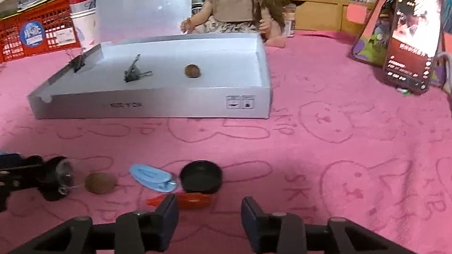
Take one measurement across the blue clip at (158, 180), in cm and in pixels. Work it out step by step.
True span ≈ 4.0 cm
Opposite edges: (129, 170), (176, 186)
Span in the image = √((176 − 129)² + (186 − 170)²) = 50 px
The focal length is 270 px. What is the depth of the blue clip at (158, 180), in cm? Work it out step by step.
Distance from the camera = focal length × true span / span in the image = 270 × 4.0 / 50 = 21.6 cm
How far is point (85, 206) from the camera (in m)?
0.19
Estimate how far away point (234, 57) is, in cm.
41.9
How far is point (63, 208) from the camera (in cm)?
18.7
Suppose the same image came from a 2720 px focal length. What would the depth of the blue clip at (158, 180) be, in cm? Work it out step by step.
Distance from the camera = focal length × true span / span in the image = 2720 × 4.0 / 50 = 217.6 cm
